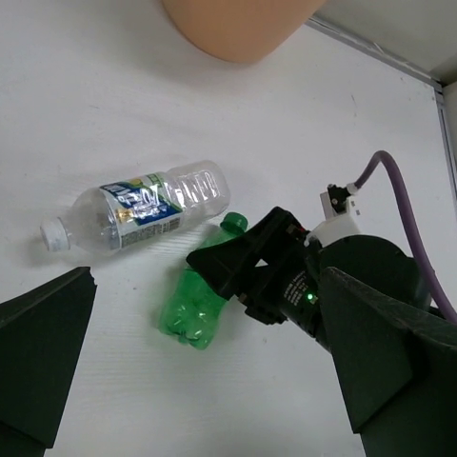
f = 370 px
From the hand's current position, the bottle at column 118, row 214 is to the left.
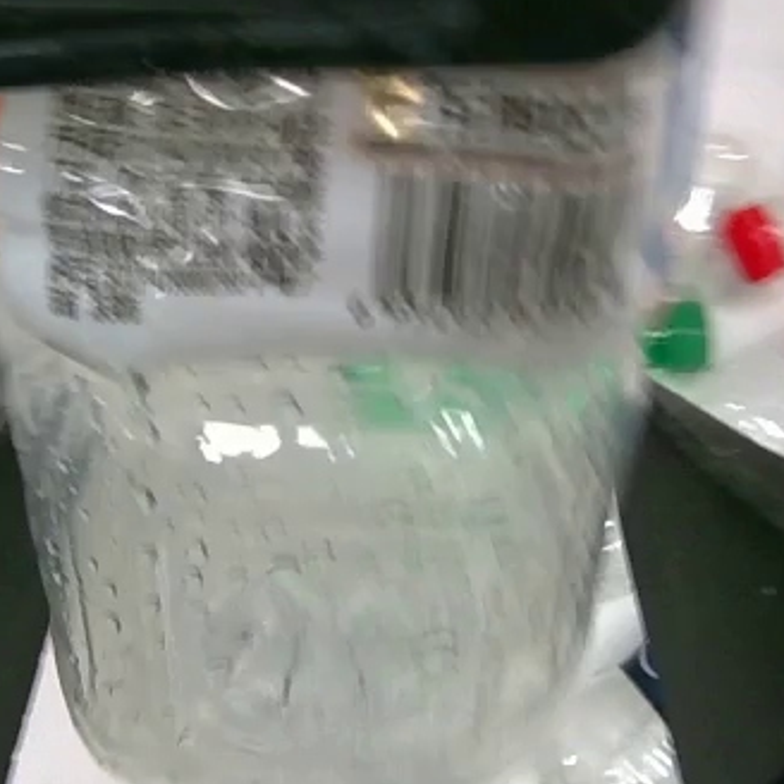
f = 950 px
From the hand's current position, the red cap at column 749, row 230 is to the right.
